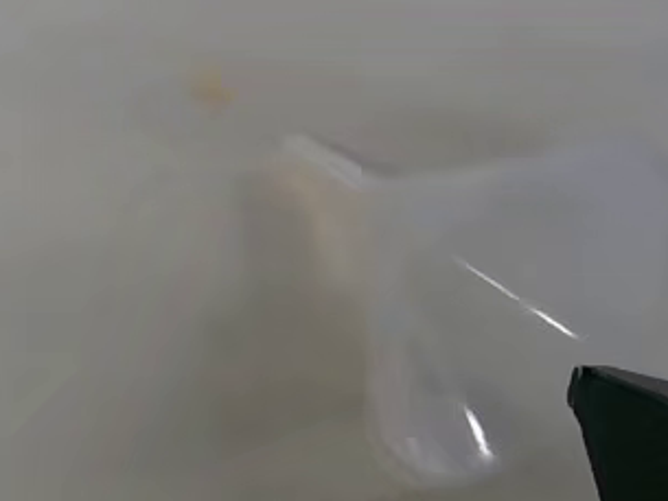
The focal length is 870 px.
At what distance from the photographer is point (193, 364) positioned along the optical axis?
141mm

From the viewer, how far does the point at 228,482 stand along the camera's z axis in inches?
4.85

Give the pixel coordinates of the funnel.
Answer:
[439, 311]

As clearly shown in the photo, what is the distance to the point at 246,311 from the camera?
0.496 ft

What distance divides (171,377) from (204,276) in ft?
0.08

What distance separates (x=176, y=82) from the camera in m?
0.19

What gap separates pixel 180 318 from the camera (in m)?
0.15

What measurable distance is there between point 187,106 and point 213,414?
78 mm

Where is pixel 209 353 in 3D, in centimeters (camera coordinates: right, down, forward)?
(-2.1, 1.7, 14.3)

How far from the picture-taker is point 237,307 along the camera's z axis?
15.2cm

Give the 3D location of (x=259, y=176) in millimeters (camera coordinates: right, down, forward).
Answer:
(-15, -15, 174)

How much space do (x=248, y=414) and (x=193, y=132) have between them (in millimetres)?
70

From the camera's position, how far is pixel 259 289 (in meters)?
0.15

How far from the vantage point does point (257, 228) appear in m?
0.17
